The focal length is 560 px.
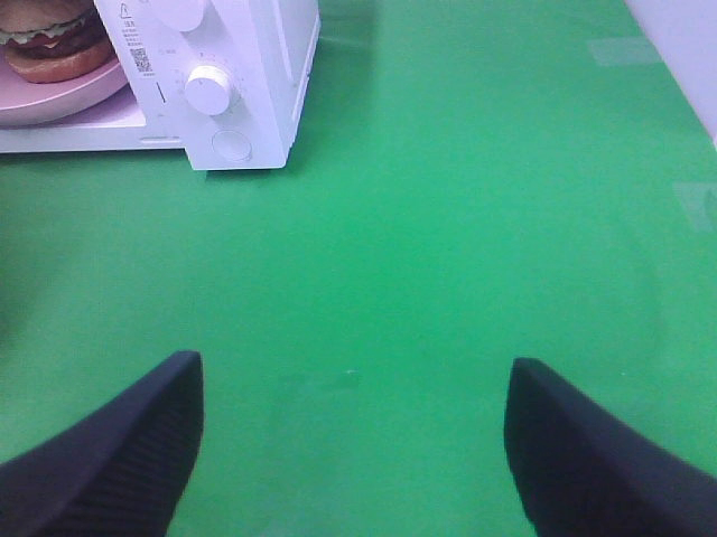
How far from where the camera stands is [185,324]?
0.440 metres

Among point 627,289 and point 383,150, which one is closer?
point 627,289

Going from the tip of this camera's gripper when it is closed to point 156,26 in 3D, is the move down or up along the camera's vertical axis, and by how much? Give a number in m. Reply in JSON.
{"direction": "up", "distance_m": 0.200}

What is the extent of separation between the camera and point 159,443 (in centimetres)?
9.4

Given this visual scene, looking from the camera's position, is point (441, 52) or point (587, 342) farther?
point (441, 52)

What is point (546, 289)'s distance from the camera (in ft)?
1.427

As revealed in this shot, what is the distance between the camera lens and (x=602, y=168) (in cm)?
51.8

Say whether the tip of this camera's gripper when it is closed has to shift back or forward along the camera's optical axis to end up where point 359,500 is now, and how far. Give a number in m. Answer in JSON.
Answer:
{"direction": "forward", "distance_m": 0.224}

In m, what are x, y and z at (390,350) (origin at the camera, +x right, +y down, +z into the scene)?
(0.023, 0.075, 0.411)

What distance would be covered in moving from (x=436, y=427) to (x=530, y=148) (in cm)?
29.9

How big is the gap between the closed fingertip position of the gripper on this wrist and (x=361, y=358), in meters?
0.292

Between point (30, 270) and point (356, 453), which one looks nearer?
point (356, 453)

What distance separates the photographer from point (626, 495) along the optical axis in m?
0.076

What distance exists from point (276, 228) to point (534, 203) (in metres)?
0.230

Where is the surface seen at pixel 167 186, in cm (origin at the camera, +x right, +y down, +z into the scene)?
(-18.7, -6.1, 54.9)

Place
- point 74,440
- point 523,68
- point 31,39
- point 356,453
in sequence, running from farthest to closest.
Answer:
1. point 523,68
2. point 31,39
3. point 356,453
4. point 74,440

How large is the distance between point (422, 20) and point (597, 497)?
71.7cm

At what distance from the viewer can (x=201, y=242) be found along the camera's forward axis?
497 millimetres

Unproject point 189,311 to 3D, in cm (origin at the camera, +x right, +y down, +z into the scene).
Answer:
(-13.5, 5.0, 44.8)

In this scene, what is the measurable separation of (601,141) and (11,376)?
54.2cm

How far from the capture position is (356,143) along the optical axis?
0.569m

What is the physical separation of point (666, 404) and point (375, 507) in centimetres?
19.9

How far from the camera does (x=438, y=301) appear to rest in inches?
17.16

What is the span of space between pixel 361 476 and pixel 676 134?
0.433 metres

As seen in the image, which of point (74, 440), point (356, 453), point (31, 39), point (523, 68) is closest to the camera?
point (74, 440)

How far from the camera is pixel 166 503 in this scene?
3.96 inches

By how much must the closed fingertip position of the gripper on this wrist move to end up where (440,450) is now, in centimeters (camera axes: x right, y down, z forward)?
(5.2, 9.8, 24.0)
